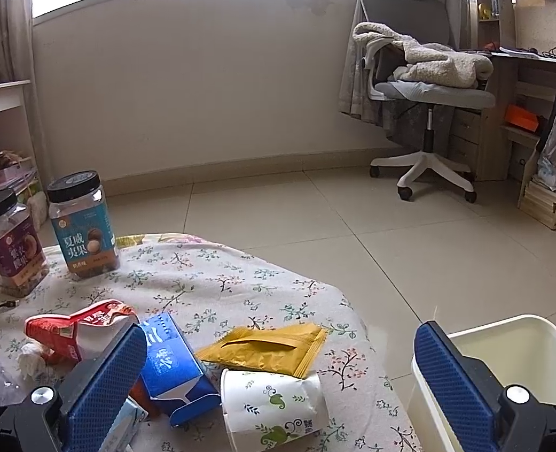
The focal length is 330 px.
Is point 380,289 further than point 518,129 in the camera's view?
No

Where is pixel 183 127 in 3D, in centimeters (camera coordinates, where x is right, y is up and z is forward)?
(-47.9, 50.0, 157.7)

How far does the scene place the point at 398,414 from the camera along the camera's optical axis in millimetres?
251

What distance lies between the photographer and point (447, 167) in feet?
4.53

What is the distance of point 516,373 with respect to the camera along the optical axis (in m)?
0.33

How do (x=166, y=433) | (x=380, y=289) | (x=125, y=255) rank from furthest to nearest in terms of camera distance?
(x=380, y=289), (x=125, y=255), (x=166, y=433)

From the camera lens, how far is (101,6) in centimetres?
120.3

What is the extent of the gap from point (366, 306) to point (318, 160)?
43.96 inches

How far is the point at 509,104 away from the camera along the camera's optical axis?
138.3 centimetres

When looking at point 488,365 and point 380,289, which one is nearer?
point 488,365

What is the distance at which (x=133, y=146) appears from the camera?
1.56 m

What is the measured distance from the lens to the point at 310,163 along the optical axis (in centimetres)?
175.3

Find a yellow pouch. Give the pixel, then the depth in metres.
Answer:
[266, 344], 0.290 metres

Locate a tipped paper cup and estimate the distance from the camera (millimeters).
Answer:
(275, 411), 222 millimeters

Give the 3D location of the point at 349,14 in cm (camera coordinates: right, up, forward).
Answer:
(36.9, 110.8, 144.3)

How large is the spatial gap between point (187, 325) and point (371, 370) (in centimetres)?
22.2

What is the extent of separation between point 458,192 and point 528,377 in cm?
126.5

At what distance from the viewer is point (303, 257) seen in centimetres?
100.9

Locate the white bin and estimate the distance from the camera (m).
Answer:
[549, 366], 0.287 m

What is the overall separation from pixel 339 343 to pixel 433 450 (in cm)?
15.7
